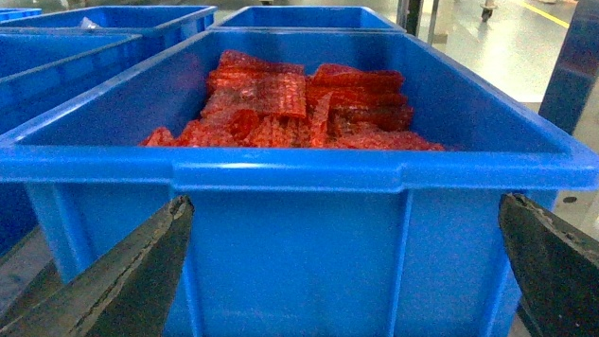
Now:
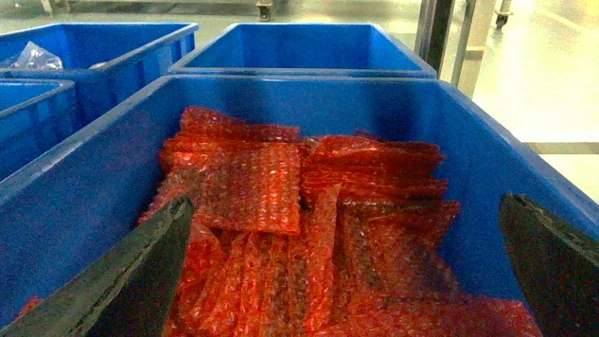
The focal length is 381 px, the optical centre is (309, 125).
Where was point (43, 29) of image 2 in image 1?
[87, 11]
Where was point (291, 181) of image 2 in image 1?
[300, 90]
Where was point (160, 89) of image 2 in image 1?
[202, 39]
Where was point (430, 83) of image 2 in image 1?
[397, 35]
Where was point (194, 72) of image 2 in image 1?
[226, 29]
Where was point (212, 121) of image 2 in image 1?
[242, 60]
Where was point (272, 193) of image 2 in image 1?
[287, 95]
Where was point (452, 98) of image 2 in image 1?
[411, 41]
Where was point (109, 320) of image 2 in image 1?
on the gripper
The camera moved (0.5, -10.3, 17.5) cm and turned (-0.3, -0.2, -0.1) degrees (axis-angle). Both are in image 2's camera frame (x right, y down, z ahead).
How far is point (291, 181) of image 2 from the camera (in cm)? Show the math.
In image 1: (300, 90)
Lens distortion: small
Without the rotation = (300, 90) rotated by (0.3, 0.2, 0.1) degrees = (301, 88)
Shift in y = 88 - 181 = -93 px
Pixels from centre = 88 - 125 = -37 px
Depth = (focal length * move down - pixels from centre * move ahead) / shift = (381 * (-10.3) - (-37) * 17.5) / (-93) = (-3924.3 - (-647.5)) / (-93) = -3276.8 / (-93) = 35.2 cm
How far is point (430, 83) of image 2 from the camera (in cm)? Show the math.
In image 1: (397, 35)
Lens distortion: small
Without the rotation = (397, 35) rotated by (0.3, 0.2, 0.1) degrees = (399, 33)
Shift in y = 33 - 83 = -50 px
Pixels from centre = 33 - 125 = -92 px
Depth = (focal length * move down - pixels from centre * move ahead) / shift = (381 * (-10.3) - (-92) * 17.5) / (-50) = (-3924.3 - (-1610)) / (-50) = -2314.3 / (-50) = 46.3 cm
